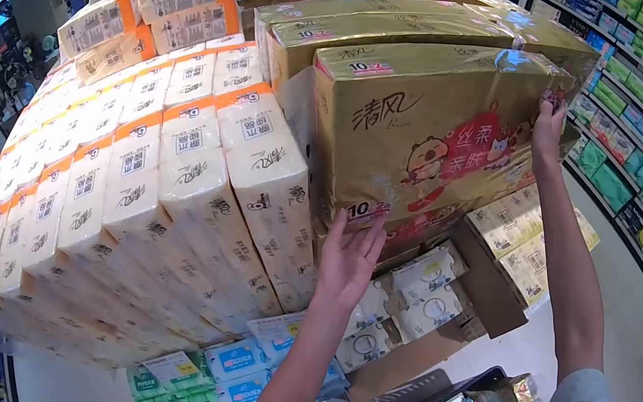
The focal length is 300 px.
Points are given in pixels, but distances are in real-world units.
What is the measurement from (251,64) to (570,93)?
84.0cm

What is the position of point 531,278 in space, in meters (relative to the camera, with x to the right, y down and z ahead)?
(0.511, 0.191, 0.597)

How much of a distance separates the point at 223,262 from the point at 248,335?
443 millimetres

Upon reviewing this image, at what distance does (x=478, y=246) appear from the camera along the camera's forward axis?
70.1 centimetres

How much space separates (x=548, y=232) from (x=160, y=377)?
0.97m

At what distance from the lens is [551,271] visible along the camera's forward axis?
310 mm

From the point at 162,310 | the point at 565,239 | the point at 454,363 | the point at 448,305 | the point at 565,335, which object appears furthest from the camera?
the point at 454,363

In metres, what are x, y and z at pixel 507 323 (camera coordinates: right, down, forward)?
(0.479, 0.323, 0.639)

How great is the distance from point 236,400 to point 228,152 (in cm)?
68.5

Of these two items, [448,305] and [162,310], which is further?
[448,305]

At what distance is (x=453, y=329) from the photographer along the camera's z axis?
0.87 m

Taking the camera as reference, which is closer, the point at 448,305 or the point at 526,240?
the point at 526,240

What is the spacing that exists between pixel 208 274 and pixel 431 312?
1.982 feet

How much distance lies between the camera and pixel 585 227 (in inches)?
26.85

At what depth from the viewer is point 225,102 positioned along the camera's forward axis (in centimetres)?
42.7

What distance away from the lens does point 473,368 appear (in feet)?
4.10

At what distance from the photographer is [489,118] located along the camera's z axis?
37.2cm

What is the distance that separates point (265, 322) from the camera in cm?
68.2

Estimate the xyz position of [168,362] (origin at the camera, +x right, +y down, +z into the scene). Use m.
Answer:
(-0.429, 0.429, 0.665)

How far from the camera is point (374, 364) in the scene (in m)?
0.84

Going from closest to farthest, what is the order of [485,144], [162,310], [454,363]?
[485,144] < [162,310] < [454,363]

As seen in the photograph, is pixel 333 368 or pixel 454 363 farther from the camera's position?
pixel 454 363

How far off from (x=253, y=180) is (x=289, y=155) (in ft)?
0.17
